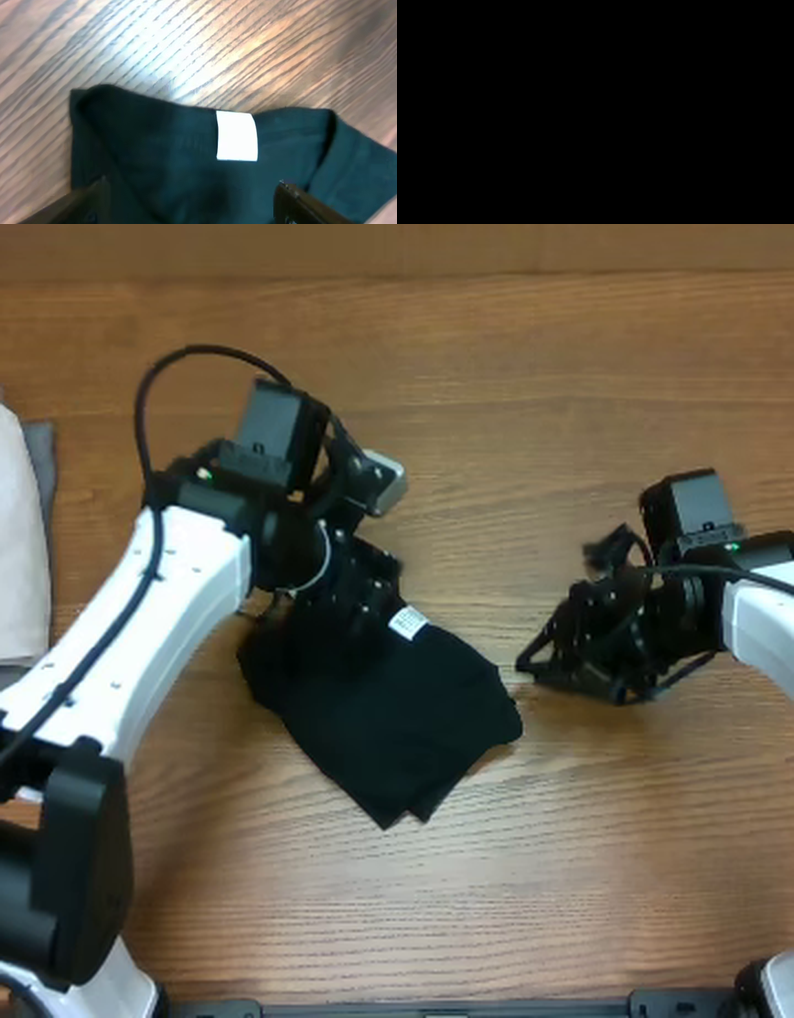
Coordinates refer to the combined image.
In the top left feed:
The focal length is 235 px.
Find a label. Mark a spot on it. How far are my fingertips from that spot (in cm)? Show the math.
Where the fingertips would meet: pixel (190, 189), depth: about 9.5 cm
Label: pixel (236, 136), depth: about 18.4 cm
Forward = object depth - fingertip depth = 18.4 - 9.5 = 8.9 cm
Right of the fingertips: about 3.4 cm
Down from the fingertips: about -1.0 cm
Straight-line distance = sqrt(forward^2 + right^2 + down^2) = sqrt(8.9^2 + 3.4^2 + (-1.0)^2) = 9.6 cm
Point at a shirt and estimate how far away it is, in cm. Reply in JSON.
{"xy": [164, 164], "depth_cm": 17.7}
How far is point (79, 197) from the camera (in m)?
0.07
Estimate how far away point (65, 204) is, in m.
0.07
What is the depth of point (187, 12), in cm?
18.6
